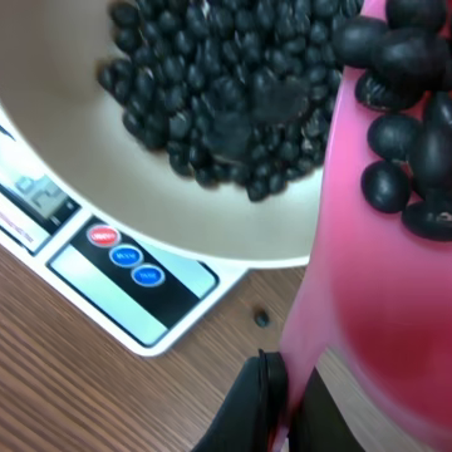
1. Fingertips: closer than 0.058 m to the scale at (x=143, y=290)? (yes/no)
No
2. To line the hand up with the bowl at (x=35, y=42), how far left or right, and how far up or down? Give it in meters.
Left by 0.08 m and up by 0.07 m
3. Measured only along the gripper's pointing direction, how far away from the fingertips is the bowl at (x=35, y=42)? Give it in meters.
0.07 m
